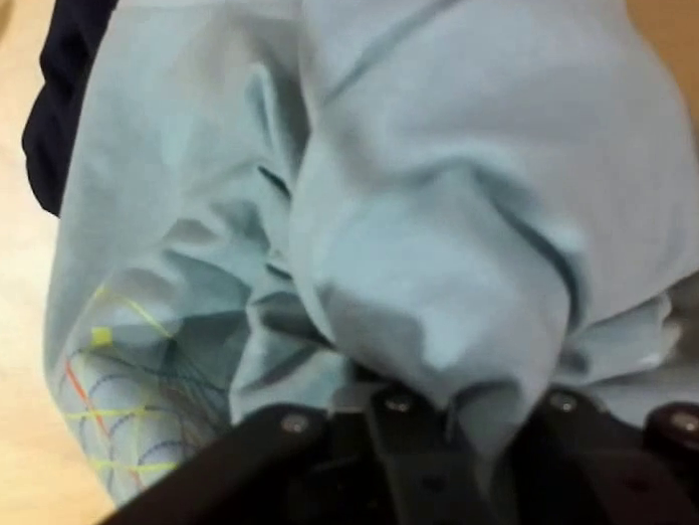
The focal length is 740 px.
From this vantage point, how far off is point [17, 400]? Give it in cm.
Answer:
about 42.5cm
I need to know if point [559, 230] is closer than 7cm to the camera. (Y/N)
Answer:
N
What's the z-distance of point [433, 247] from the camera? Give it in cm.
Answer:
about 13.6cm
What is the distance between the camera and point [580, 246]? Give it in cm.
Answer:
about 14.0cm
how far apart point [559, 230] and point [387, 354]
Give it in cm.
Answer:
about 3.9cm
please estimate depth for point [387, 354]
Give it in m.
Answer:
about 0.137m
